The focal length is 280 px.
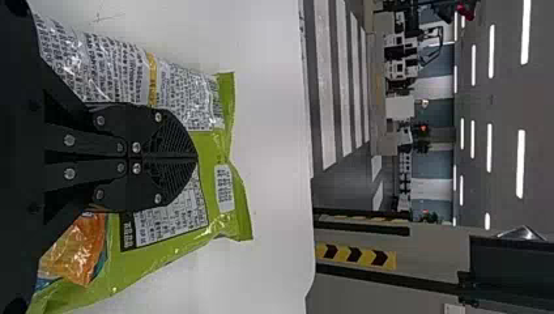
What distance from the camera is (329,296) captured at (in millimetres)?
2314

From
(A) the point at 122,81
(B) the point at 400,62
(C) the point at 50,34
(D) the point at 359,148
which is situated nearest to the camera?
(C) the point at 50,34

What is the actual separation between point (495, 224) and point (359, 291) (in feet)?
20.71

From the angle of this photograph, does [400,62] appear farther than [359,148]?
Yes

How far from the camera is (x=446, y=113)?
12679 millimetres

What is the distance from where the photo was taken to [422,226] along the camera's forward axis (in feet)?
8.54

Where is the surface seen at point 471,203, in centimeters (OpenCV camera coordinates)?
(635.1, 159.8, 943.5)

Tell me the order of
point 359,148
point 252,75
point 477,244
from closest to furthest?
point 252,75
point 477,244
point 359,148

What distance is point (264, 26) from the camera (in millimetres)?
406

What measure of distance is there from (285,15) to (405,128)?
1327.2 cm

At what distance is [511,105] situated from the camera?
18.199 ft

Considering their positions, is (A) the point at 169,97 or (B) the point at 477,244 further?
(B) the point at 477,244

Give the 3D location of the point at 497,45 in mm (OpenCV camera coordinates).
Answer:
(4955, -2543, 6461)

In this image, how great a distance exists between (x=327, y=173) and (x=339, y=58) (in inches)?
63.84

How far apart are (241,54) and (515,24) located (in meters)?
7.09

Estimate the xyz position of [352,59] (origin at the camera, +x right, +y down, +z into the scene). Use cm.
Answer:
(114.0, -155.4, 457.3)

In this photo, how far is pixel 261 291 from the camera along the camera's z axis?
15.39 inches

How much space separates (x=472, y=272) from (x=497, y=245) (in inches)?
6.47

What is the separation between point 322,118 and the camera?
313.1cm

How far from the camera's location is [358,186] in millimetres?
5008

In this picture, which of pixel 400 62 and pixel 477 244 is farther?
pixel 400 62

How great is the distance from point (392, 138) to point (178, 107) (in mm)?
6711

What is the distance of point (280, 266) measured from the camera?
44.1 cm
